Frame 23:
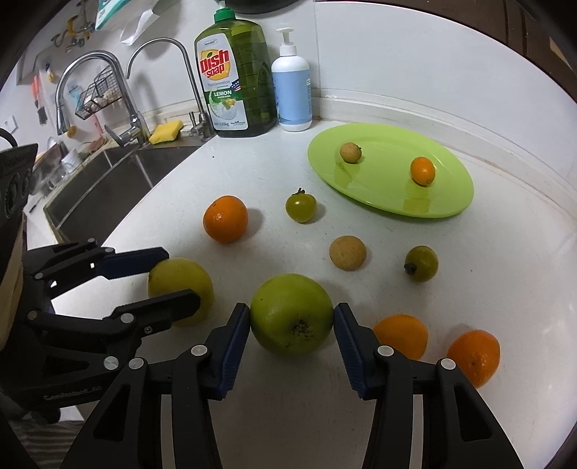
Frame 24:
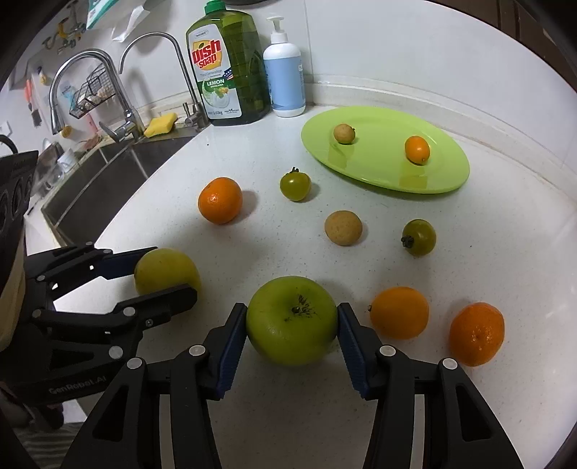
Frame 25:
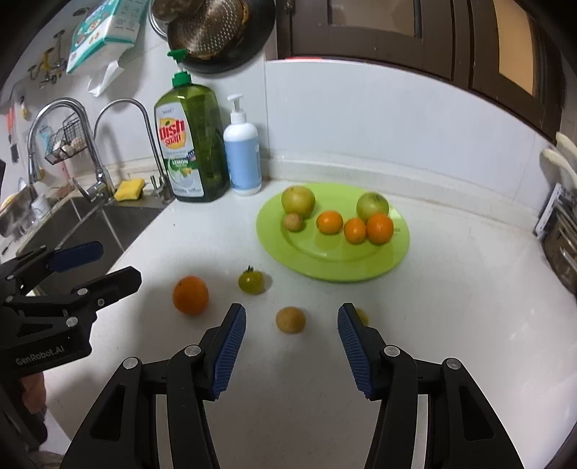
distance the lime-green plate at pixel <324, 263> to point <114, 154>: 72.2 centimetres
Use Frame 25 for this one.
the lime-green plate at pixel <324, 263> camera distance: 26.3 centimetres
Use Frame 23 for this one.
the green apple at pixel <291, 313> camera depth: 10.7 centimetres
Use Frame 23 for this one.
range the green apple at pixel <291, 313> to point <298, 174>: 19.5 centimetres
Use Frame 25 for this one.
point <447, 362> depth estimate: 6.3 centimetres
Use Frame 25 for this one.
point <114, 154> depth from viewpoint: 49.7 centimetres
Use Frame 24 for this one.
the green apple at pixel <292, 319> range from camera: 9.6 centimetres
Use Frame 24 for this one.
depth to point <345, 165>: 20.8 centimetres
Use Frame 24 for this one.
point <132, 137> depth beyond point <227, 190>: 29.7 centimetres
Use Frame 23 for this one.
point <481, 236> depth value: 17.8 centimetres
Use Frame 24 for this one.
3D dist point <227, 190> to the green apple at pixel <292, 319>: 12.8 centimetres
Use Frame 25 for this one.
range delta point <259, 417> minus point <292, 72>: -15.6 centimetres
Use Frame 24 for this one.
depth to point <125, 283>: 17.2 centimetres
